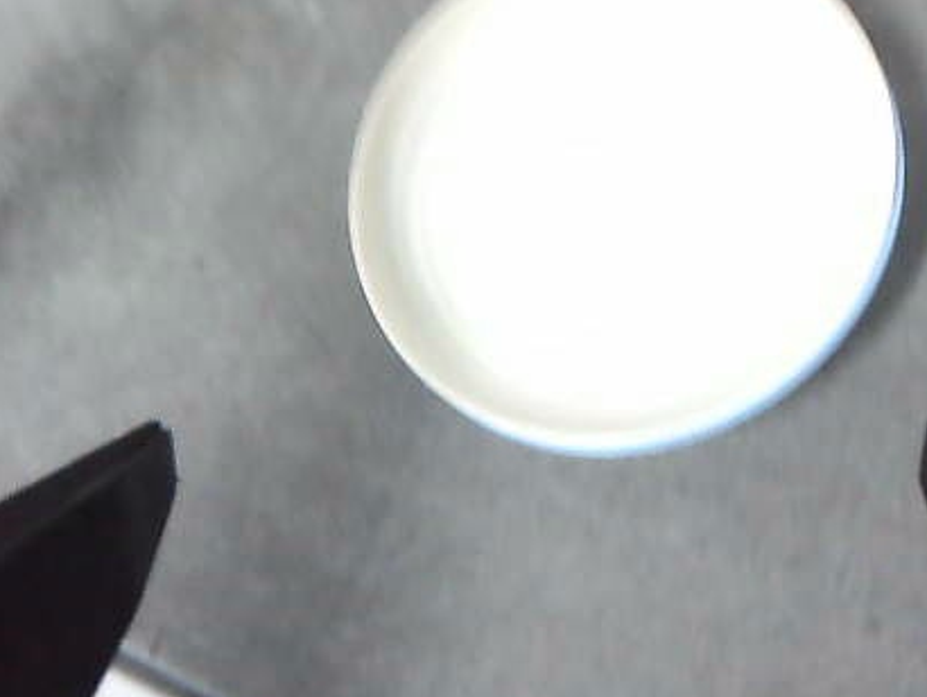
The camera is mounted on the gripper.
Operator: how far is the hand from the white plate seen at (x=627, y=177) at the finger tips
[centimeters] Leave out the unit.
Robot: 27.4
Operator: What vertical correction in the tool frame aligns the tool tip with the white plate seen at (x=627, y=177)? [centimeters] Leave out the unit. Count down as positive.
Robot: 5.9
